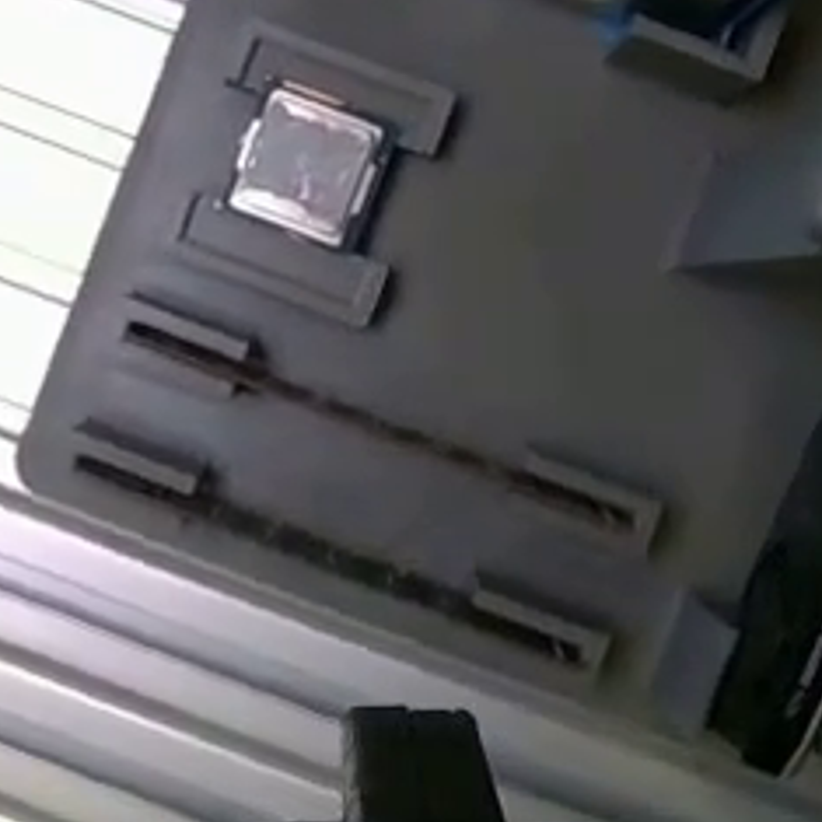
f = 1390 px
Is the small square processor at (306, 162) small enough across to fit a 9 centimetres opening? Yes.
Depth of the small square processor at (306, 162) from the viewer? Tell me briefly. The small square processor at (306, 162) appears at a camera distance of 0.351 metres.
